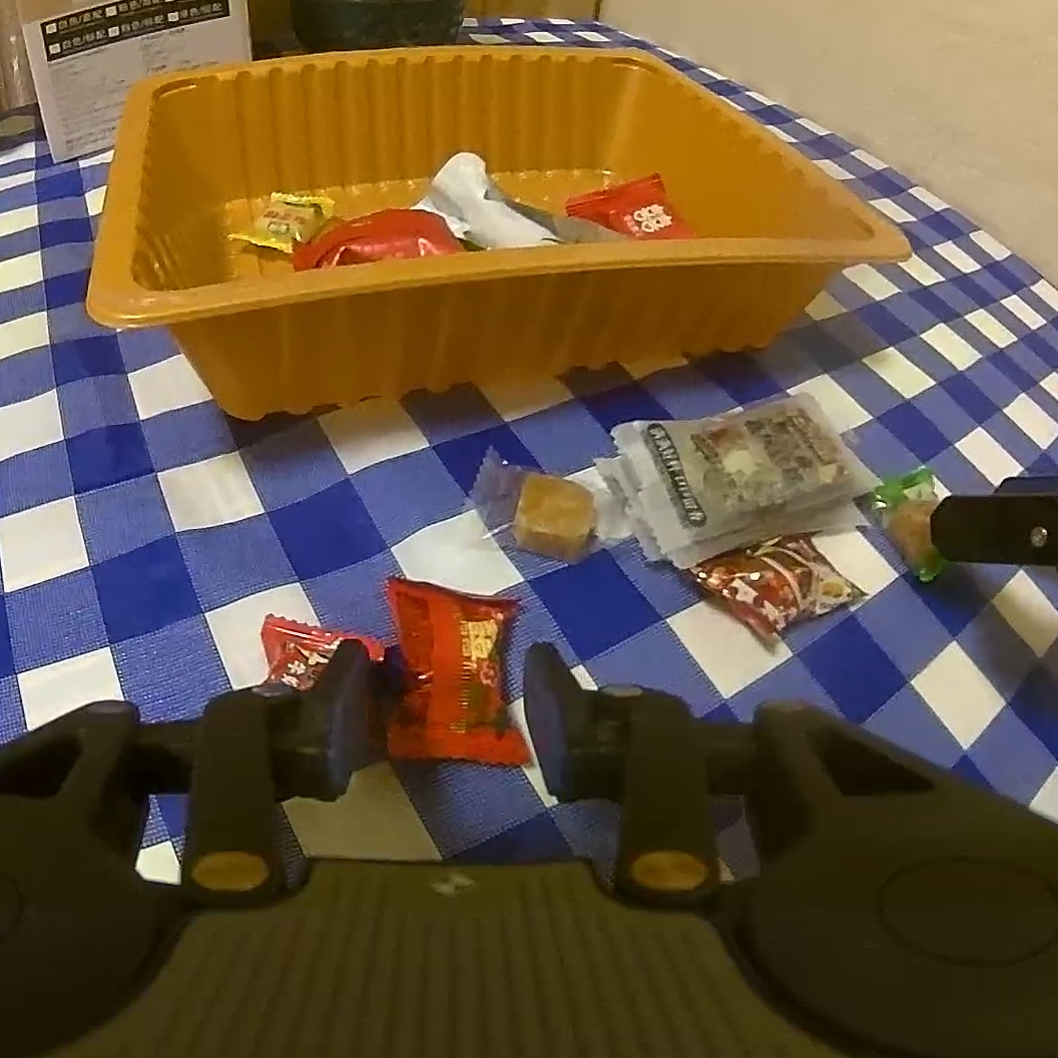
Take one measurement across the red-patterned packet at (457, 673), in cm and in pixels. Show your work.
Actual size ≈ 3.9 cm
Edge pixels: (457, 593), (458, 758)
Size in pixels = √((458 - 457)² + (758 - 593)²) = 165 px
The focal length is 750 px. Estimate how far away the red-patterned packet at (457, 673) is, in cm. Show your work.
Distance from the camera = focal length · actual size / size in pixels = 750 · 3.9 / 165 = 17.7 cm
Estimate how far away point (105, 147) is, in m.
0.388
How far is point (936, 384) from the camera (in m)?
0.280
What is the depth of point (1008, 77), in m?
0.343
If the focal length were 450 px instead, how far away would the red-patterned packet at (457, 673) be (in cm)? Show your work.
Distance from the camera = focal length · actual size / size in pixels = 450 · 3.9 / 165 = 10.6 cm
